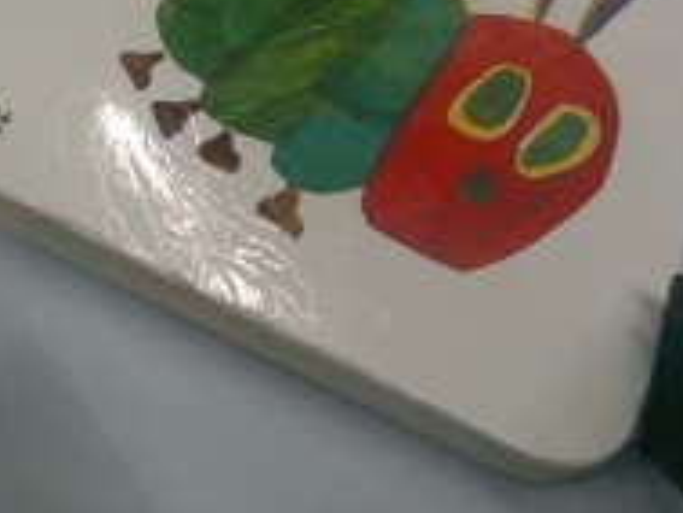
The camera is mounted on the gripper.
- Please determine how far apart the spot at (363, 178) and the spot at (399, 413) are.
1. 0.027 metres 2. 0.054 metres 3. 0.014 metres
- 1
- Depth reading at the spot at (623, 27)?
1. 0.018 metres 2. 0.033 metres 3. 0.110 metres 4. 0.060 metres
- 3
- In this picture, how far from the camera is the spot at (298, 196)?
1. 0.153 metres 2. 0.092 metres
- 2
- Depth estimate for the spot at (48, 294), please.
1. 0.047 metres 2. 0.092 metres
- 2
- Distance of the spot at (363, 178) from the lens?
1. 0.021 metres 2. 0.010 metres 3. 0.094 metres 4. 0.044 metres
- 3
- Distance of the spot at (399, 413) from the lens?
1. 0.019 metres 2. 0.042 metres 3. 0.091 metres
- 3
